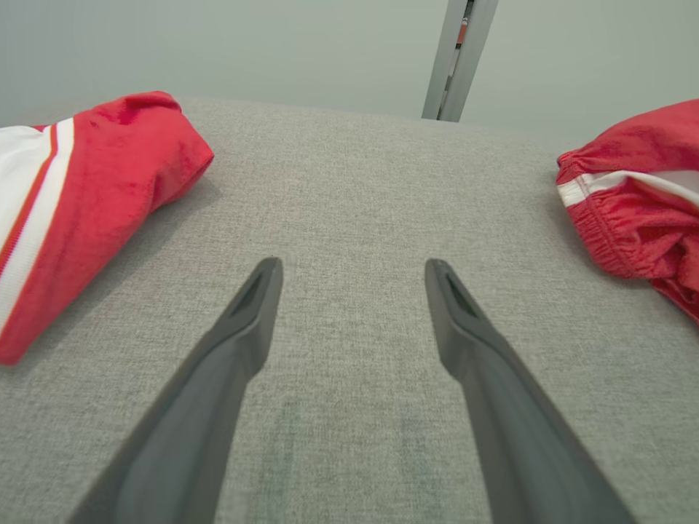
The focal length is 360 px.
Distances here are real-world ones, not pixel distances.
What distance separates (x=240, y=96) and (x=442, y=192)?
52.1 centimetres

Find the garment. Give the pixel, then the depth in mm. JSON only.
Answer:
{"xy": [692, 190], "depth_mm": 190}

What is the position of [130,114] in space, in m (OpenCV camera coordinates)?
(-0.134, -0.090, 0.209)

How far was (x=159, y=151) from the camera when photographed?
18.7 cm

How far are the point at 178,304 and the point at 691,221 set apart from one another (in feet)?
0.908

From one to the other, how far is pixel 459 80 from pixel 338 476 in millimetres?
687

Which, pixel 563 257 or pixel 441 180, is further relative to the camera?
pixel 441 180

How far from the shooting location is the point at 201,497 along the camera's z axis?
0.200 feet

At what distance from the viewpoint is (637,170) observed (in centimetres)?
20.7

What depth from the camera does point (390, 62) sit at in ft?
2.011

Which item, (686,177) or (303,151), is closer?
(686,177)

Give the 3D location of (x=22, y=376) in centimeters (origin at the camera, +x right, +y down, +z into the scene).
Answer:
(-13.6, 4.8, 14.2)

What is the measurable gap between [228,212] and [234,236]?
0.023m

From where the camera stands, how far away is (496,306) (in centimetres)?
19.4

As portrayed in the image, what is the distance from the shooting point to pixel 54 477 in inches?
4.80

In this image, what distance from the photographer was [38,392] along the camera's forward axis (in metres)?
0.139

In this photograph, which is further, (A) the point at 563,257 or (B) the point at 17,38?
(B) the point at 17,38

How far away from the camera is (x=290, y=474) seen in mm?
132
